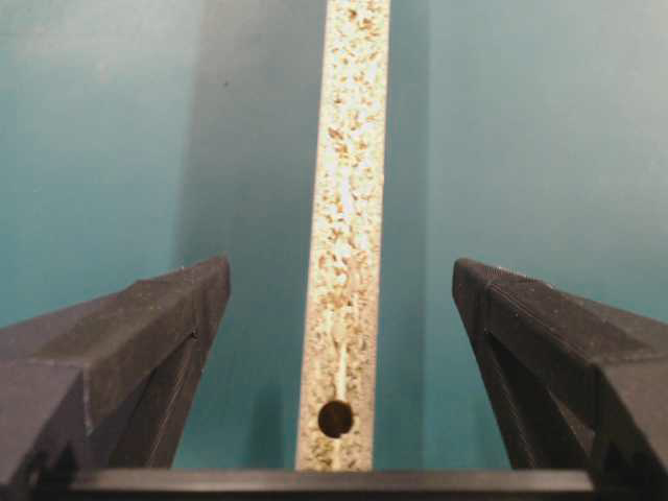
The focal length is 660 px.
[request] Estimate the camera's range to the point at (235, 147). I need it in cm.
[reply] 20.5 cm
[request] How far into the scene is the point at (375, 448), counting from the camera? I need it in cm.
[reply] 18.7 cm
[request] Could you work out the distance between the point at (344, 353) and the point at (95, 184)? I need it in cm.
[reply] 10.6 cm
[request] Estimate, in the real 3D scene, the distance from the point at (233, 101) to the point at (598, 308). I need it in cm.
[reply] 13.3 cm
